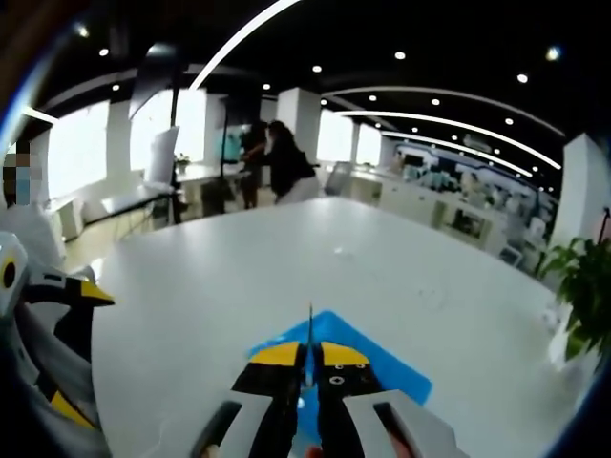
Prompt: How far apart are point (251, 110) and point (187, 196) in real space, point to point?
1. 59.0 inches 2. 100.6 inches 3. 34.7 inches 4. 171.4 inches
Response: 1. 59.0 inches

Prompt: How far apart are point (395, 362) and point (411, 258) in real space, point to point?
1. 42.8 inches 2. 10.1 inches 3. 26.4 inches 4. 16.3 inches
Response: 4. 16.3 inches

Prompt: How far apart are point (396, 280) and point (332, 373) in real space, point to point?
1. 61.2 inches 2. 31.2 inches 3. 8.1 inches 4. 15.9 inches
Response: 4. 15.9 inches

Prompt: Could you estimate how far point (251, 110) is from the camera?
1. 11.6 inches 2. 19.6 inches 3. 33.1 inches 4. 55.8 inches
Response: 4. 55.8 inches

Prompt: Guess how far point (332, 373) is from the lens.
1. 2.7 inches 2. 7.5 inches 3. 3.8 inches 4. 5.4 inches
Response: 1. 2.7 inches

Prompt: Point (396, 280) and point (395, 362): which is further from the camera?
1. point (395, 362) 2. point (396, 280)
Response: 2. point (396, 280)

